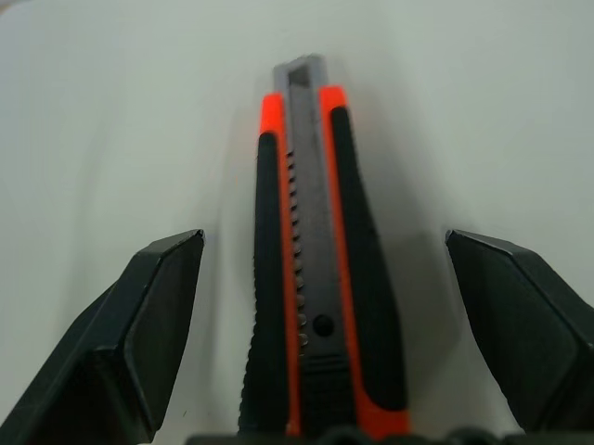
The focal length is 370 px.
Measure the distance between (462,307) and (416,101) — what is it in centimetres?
6.9

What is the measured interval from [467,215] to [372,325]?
4.9 centimetres

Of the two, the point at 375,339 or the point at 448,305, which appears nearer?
the point at 375,339

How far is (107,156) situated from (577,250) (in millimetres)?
151

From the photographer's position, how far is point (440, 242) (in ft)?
0.343

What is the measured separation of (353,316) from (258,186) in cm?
4.3

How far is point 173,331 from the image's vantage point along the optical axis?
0.078 metres

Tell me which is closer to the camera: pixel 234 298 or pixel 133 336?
pixel 133 336

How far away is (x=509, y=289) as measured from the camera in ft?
0.238

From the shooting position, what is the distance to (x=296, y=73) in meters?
0.120

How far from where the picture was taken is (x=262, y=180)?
0.328ft

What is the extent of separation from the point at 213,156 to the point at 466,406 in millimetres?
104

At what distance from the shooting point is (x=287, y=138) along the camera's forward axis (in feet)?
0.352

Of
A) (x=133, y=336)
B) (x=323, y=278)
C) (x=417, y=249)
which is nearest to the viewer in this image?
(x=133, y=336)

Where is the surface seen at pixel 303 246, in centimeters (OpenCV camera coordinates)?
(0.1, 0.5, 8.9)

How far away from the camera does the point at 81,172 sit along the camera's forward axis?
132 millimetres

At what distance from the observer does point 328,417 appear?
2.71 inches

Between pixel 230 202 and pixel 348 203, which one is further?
pixel 230 202

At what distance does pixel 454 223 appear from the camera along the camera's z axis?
0.344ft

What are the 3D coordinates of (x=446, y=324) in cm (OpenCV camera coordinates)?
(3.8, 2.5, 9.5)

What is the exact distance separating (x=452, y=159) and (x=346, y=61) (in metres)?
0.056

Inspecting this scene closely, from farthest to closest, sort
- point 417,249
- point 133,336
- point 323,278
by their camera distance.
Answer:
point 417,249 → point 323,278 → point 133,336

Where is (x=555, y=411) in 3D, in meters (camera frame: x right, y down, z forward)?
(0.044, 0.032, 0.062)
